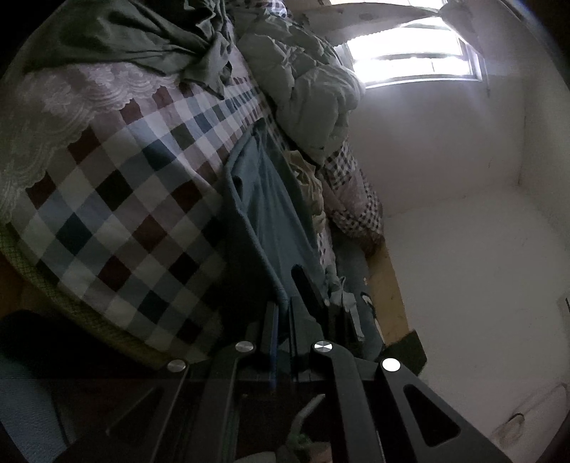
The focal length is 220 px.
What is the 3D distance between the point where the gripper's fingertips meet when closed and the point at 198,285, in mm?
115

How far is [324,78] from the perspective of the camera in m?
0.573

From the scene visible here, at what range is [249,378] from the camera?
64 mm

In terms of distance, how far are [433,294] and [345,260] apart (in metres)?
0.707

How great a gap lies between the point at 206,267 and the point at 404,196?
6.352 ft

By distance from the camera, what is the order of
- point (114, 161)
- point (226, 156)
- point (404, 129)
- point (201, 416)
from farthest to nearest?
1. point (404, 129)
2. point (226, 156)
3. point (114, 161)
4. point (201, 416)

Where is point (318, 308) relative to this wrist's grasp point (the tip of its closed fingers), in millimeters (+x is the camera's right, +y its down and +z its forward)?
(37, 25, 75)

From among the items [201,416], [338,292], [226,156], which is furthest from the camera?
[338,292]

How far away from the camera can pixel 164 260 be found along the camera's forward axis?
0.589 ft

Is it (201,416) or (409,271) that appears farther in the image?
(409,271)

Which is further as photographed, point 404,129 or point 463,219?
point 463,219

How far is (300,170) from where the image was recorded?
0.475m

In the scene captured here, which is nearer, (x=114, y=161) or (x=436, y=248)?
(x=114, y=161)

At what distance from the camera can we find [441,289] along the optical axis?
4.018 ft

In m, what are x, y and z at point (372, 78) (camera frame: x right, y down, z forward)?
(0.644, -1.179, 1.099)

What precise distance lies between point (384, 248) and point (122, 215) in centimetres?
171.7

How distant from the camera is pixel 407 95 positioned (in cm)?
105.6

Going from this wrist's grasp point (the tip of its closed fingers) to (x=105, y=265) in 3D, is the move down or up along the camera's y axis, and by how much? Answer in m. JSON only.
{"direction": "up", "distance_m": 0.020}

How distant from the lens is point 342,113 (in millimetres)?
694

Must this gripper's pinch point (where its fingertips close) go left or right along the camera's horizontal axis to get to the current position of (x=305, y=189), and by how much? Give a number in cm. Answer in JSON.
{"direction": "right", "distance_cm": 5.7}

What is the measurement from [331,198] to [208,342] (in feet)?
3.567

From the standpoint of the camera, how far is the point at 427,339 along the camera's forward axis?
1067 millimetres

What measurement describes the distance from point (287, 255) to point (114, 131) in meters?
0.301

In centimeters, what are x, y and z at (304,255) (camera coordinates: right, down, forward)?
(4.9, 1.7, 44.2)

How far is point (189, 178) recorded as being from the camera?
183 mm

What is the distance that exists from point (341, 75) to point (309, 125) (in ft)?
0.926

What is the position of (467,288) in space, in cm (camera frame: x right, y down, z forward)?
(134.6, 29.5, 113.1)
